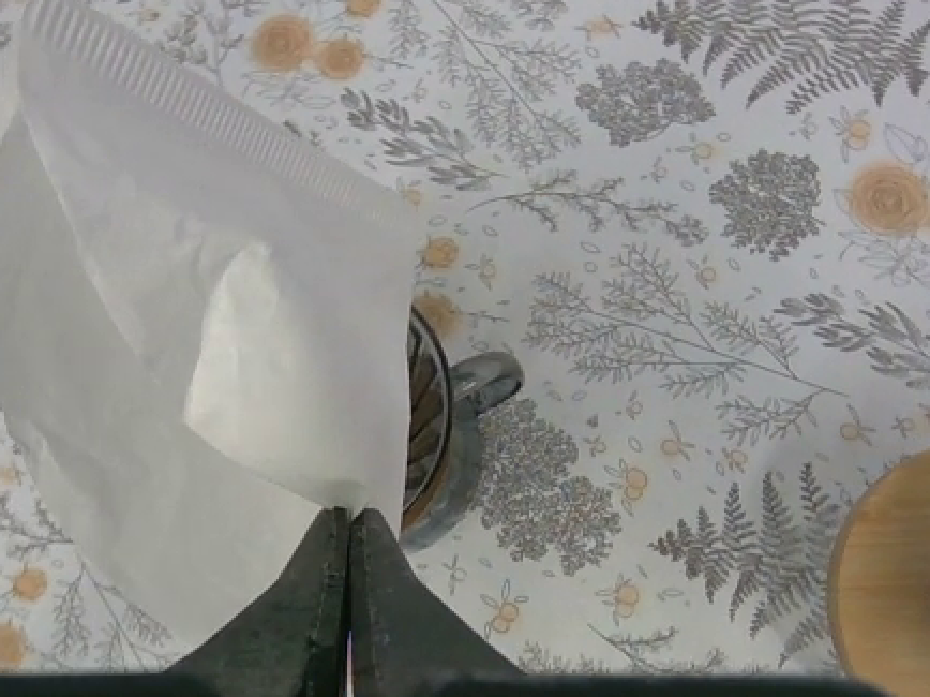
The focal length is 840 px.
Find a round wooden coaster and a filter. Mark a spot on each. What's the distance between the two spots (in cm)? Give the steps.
Round wooden coaster: pixel (924, 631), depth: about 27.3 cm
Filter: pixel (176, 352), depth: about 13.2 cm
Difference in the image plane: about 23.0 cm
Depth difference = 27.3 - 13.2 = 14.1 cm
Straight-line distance = sqrt(difference in the image plane^2 + depth difference^2) = sqrt(23.0^2 + 14.1^2) = 27.0 cm
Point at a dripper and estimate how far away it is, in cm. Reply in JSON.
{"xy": [444, 438], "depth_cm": 29.4}
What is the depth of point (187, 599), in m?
0.162
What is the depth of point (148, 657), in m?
0.467
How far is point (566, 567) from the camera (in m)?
0.436
